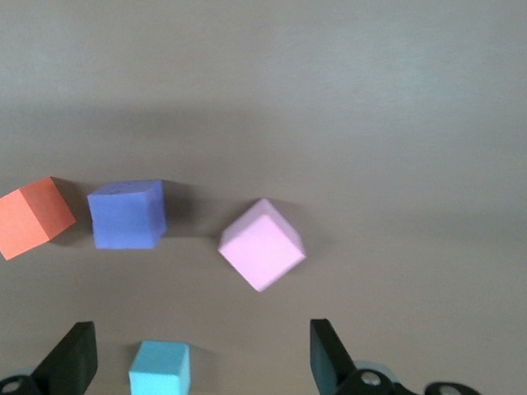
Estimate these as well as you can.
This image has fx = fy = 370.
Pushing it toward the image centre, which direction does the orange block at (23, 216) go: right or left?

right

Suppose the gripper picks items starting from the bottom of the frame and working up. Which of the orange block at (23, 216) or the light blue block at (160, 378) does it pick first?

the light blue block

In Hebrew reading order, which of the light blue block at (160, 378) or the orange block at (23, 216) would be read last?

the orange block

